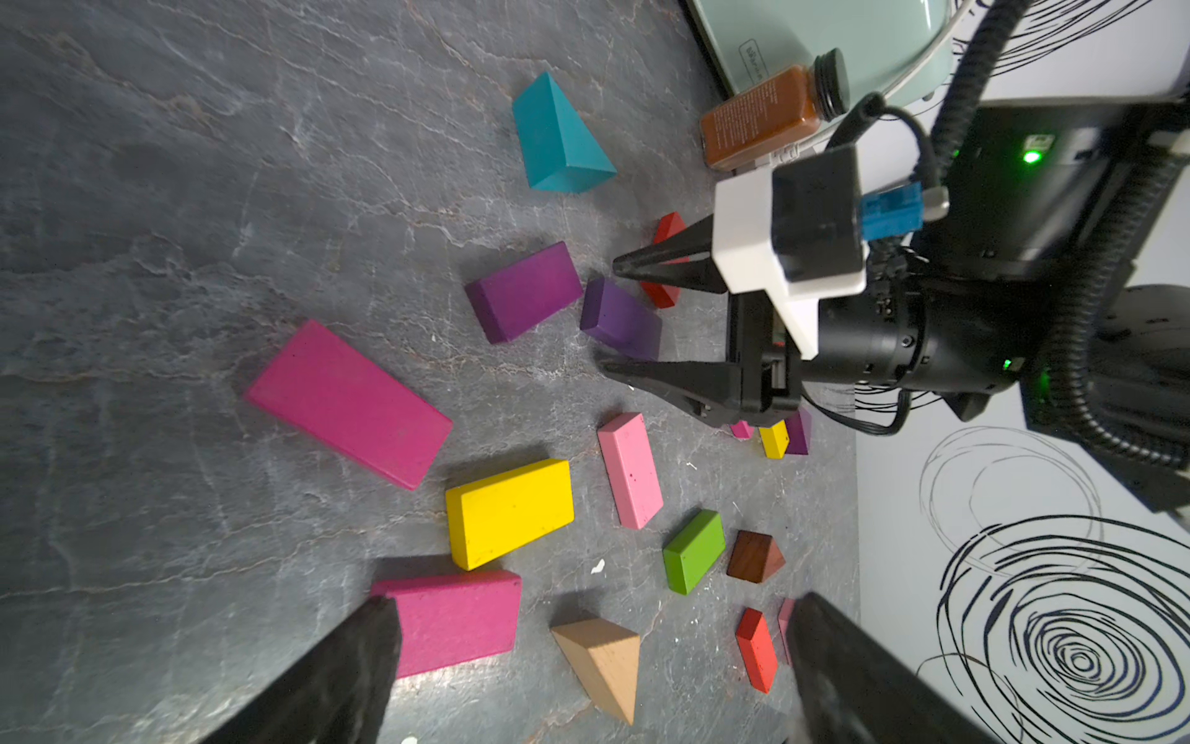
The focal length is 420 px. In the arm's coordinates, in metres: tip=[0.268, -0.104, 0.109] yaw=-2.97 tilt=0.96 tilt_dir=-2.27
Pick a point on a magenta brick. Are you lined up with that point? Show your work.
Magenta brick: at (449, 618)
Where the gripper would land if lowered straight down: (398, 531)
Offset right in the picture ≈ 0.014 m
Offset up in the picture ≈ -0.031 m
Picture right, in the arm's axes = (cos(yaw), sin(yaw)) = (cos(-2.97), sin(-2.97)) = (-0.985, -0.171)
Picture up, in the arm's axes = (-sin(yaw), cos(yaw)) = (0.171, -0.985)
Move = offset right × picture right + offset up × picture up = 0.014 × (-0.985, -0.171) + (-0.031) × (0.171, -0.985) = (-0.019, 0.028) m
Goal = tip + move = (0.268, -0.104) + (-0.019, 0.028) = (0.249, -0.076) m
Distance to move = √((-0.019)² + 0.028²) = 0.034 m
Lined up (within 0.02 m)? 0.034 ≥ 0.02, so no
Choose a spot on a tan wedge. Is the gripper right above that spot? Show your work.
Tan wedge: at (604, 664)
Where the gripper would land if lowered straight down: (398, 531)
Offset right in the picture ≈ 0.087 m
Offset up in the picture ≈ -0.070 m
Picture right, in the arm's axes = (cos(yaw), sin(yaw)) = (cos(-2.97), sin(-2.97)) = (-0.985, -0.171)
Picture up, in the arm's axes = (-sin(yaw), cos(yaw)) = (0.171, -0.985)
Move = offset right × picture right + offset up × picture up = 0.087 × (-0.985, -0.171) + (-0.070) × (0.171, -0.985) = (-0.098, 0.054) m
Goal = tip + move = (0.268, -0.104) + (-0.098, 0.054) = (0.170, -0.050) m
Distance to move = √((-0.098)² + 0.054²) = 0.112 m
Lined up (within 0.02 m)? 0.112 ≥ 0.02, so no
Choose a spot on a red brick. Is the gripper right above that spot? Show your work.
Red brick: at (666, 297)
Where the gripper would land if lowered straight down: (398, 531)
Offset right in the picture ≈ 0.173 m
Offset up in the picture ≈ 0.119 m
Picture right, in the arm's axes = (cos(yaw), sin(yaw)) = (cos(-2.97), sin(-2.97)) = (-0.985, -0.171)
Picture up, in the arm's axes = (-sin(yaw), cos(yaw)) = (0.171, -0.985)
Move = offset right × picture right + offset up × picture up = 0.173 × (-0.985, -0.171) + 0.119 × (0.171, -0.985) = (-0.150, -0.147) m
Goal = tip + move = (0.268, -0.104) + (-0.150, -0.147) = (0.118, -0.251) m
Distance to move = √((-0.150)² + (-0.147)²) = 0.210 m
Lined up (within 0.02 m)? 0.210 ≥ 0.02, so no
